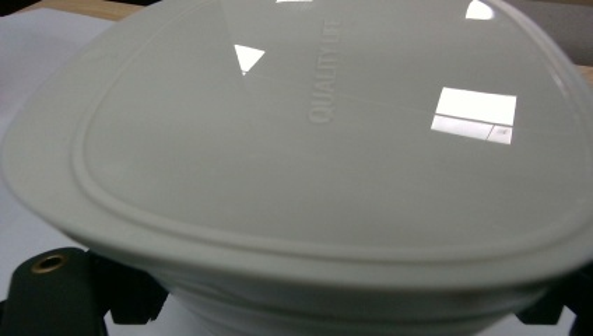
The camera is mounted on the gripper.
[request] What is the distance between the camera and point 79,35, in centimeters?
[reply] It's 35 cm away.
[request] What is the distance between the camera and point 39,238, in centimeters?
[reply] It's 17 cm away.
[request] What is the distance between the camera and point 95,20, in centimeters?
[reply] It's 38 cm away.
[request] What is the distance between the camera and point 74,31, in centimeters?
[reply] It's 35 cm away.
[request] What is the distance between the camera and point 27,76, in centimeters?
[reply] It's 29 cm away.
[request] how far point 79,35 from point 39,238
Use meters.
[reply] About 0.28 m.
